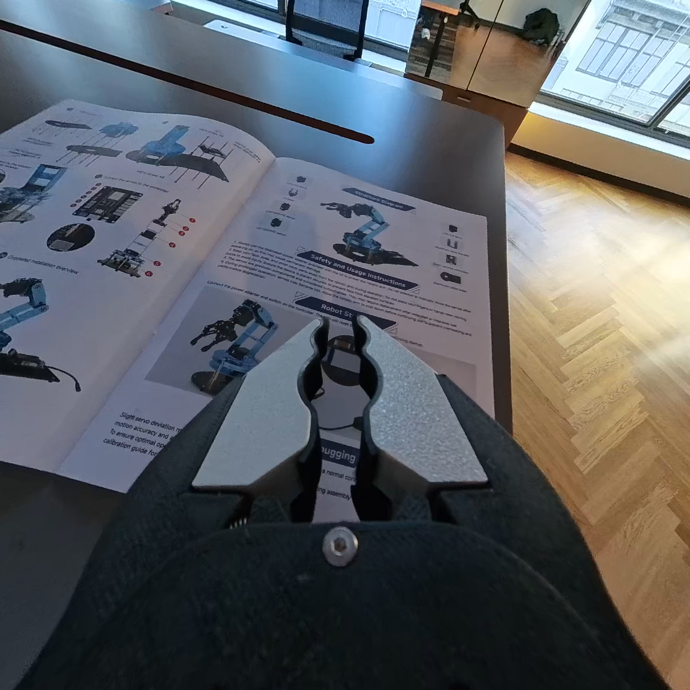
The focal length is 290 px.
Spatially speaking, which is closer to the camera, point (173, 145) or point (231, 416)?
point (231, 416)

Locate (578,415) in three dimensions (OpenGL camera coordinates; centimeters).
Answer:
(112.7, -34.1, -139.8)

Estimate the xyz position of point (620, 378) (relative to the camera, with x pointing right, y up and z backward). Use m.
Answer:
(1.485, -0.179, -1.559)

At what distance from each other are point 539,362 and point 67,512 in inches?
70.91

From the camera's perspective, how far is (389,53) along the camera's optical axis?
2.564 meters

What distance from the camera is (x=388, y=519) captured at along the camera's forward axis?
0.141 metres

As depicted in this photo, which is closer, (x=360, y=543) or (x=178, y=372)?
(x=360, y=543)

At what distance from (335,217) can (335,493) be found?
208 millimetres

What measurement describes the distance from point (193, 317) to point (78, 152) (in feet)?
0.628

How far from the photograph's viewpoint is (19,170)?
0.705 feet

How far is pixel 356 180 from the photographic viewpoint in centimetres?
27.7

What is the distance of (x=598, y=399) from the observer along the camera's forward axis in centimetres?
146.3

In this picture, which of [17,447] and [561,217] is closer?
[17,447]

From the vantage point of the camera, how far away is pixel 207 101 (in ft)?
1.020

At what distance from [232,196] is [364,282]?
0.128 m

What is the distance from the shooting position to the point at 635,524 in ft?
3.902

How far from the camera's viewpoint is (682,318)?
6.192ft
